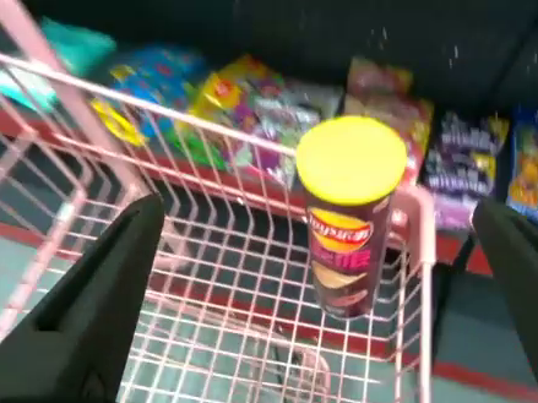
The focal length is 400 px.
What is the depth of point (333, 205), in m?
0.262
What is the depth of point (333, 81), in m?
0.747
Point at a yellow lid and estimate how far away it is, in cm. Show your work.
Position in the image: (349, 148)
Opposite edges: (297, 161), (406, 161)
Apparent size = 406 - 297 = 109 px
Actual size ≈ 7.3 cm
Distance from the camera = focal length * actual size / apparent size = 400 * 7.3 / 109 = 26.8 cm
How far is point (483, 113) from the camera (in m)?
0.723
